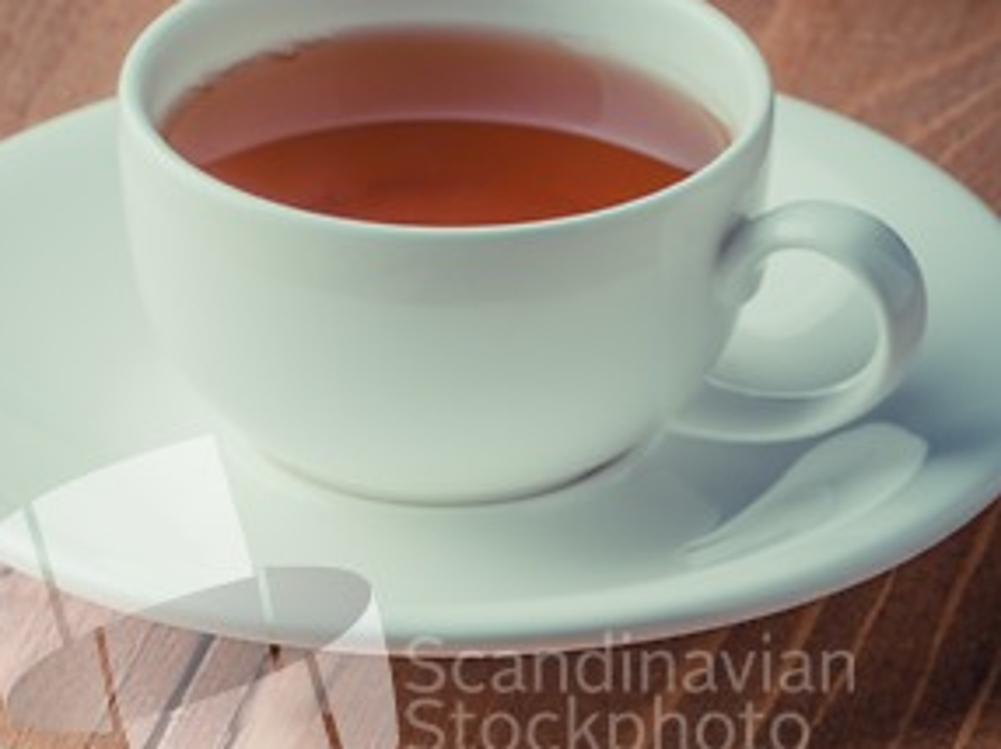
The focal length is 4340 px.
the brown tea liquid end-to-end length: 78 millimeters
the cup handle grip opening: 28 millimeters
